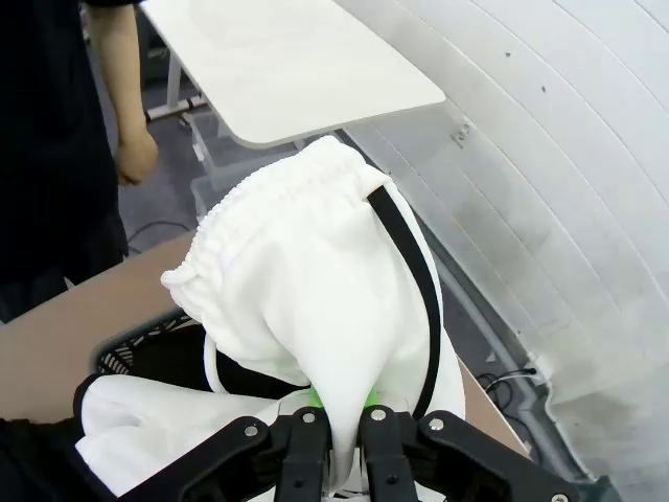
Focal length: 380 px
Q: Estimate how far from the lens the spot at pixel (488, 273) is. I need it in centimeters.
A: 159.9
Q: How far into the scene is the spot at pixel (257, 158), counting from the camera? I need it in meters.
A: 1.580
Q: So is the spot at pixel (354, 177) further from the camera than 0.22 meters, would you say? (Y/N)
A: N
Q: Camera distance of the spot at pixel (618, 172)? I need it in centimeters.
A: 97.4
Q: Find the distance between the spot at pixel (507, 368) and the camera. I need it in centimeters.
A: 159.8
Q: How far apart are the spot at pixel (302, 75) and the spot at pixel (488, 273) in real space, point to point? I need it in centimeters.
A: 123.5
